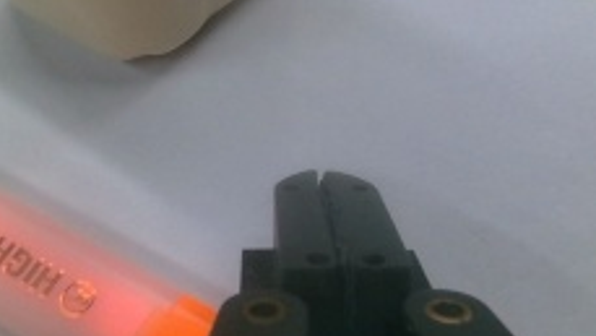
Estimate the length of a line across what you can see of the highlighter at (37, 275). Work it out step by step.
True size ~ 2.5 cm
Endpoints: (7, 330), (64, 228)
Size in pixels = sqrt((64 - 7)**2 + (330 - 228)**2) = 117 px
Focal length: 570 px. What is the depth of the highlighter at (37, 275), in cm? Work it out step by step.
Depth = focal length * true size / size in pixels = 570 * 2.5 / 117 = 12.2 cm
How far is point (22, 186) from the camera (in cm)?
14.9
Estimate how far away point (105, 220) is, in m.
0.142
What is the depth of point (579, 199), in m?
0.133
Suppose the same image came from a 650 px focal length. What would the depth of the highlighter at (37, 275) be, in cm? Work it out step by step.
Depth = focal length * true size / size in pixels = 650 * 2.5 / 117 = 13.9 cm
